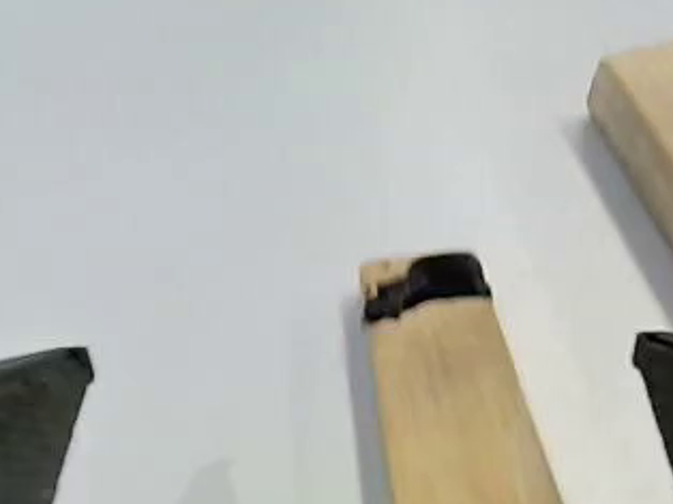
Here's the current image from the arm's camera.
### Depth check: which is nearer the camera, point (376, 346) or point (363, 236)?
point (376, 346)

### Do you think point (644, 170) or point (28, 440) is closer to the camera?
point (28, 440)

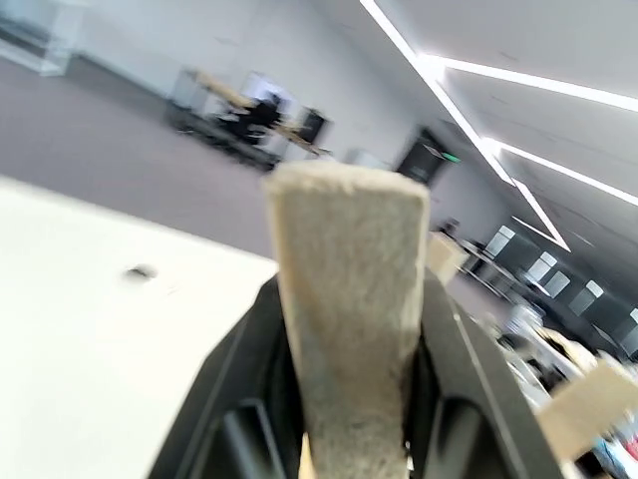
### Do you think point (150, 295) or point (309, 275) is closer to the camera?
point (309, 275)

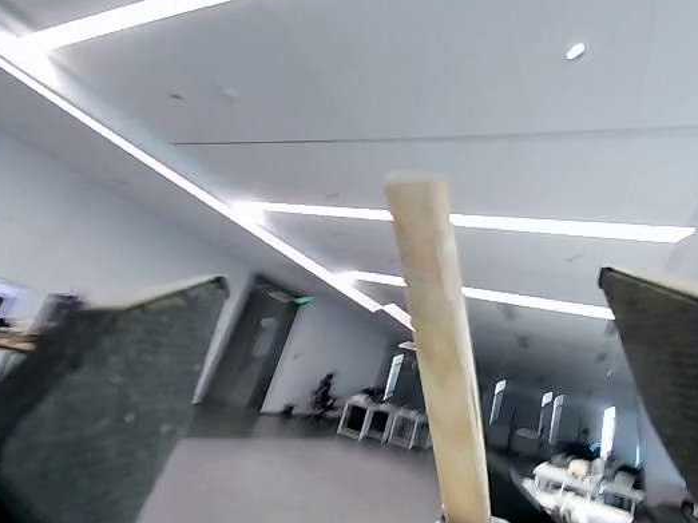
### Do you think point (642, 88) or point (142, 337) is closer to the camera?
point (142, 337)

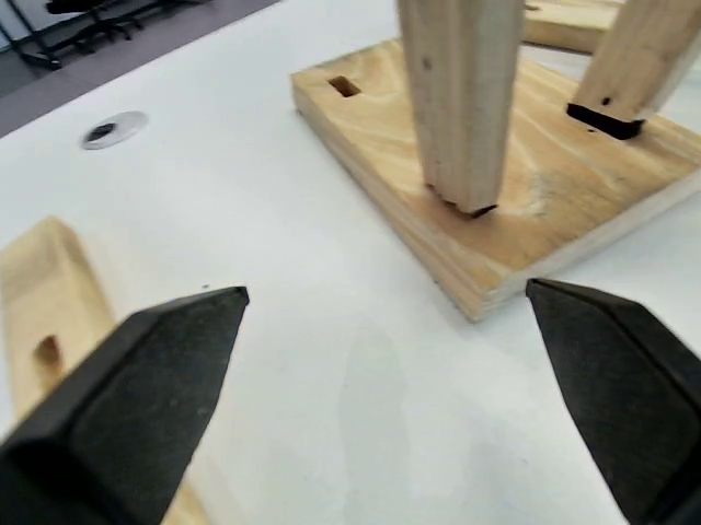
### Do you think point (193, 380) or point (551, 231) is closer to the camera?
point (193, 380)

